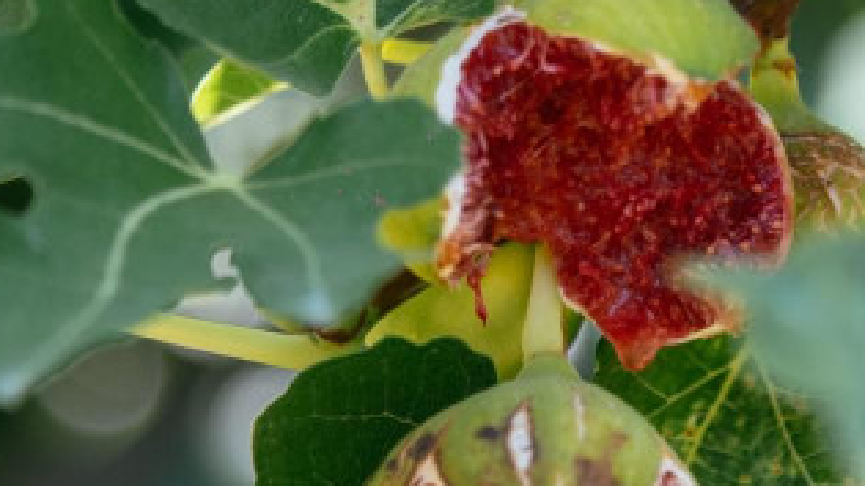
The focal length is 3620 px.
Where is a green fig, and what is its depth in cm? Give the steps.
Location: (610, 149)
Edges: (503, 9), (734, 319)
Size in pixels = √((734 − 503)² + (319 − 9)²) = 387 px
Physical size ≈ 5.4 cm
Depth = focal length × physical size ÷ size in pixels = 3620 × 5.4 ÷ 387 = 50.5 cm
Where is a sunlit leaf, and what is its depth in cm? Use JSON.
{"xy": [94, 179], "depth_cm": 44.9}
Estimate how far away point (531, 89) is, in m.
0.500
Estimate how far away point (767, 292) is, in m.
0.381
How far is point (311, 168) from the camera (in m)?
0.457
